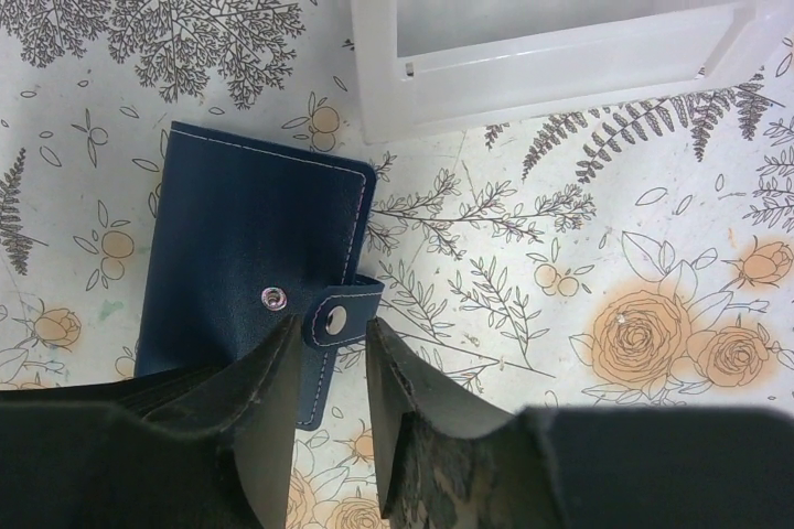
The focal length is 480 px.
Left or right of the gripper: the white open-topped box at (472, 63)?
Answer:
right
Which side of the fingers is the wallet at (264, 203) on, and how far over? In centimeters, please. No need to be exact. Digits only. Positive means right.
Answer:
-2
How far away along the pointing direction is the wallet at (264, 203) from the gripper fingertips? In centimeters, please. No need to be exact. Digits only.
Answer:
4
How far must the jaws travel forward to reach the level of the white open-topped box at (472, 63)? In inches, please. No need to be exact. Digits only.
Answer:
2
